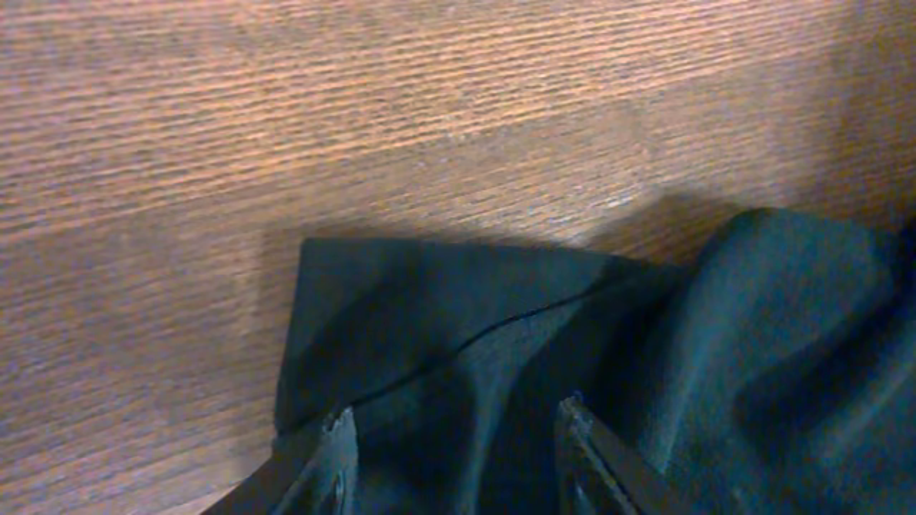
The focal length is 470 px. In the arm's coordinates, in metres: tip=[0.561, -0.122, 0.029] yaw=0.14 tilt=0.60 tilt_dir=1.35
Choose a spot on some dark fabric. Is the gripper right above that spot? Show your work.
Dark fabric: at (736, 358)
Spot straight below the gripper: (430, 397)
Error right in the image ~ 0.091 m
Error up in the image ~ 0.009 m
Image right, in the arm's axes = (cos(yaw), sin(yaw)) = (cos(0.14), sin(0.14)) = (0.990, 0.140)
Image up, in the arm's axes = (-sin(yaw), cos(yaw)) = (-0.140, 0.990)
Move = error right * image right + error up * image up = 0.091 * (0.990, 0.140) + 0.009 * (-0.140, 0.990) = (0.089, 0.022) m
New position = tip + move = (0.561, -0.122) + (0.089, 0.022) = (0.650, -0.100) m
Length of the move = sqrt(0.089**2 + 0.022**2) = 0.092 m
Lined up (within 0.02 m)? 0.092 >= 0.02, so no
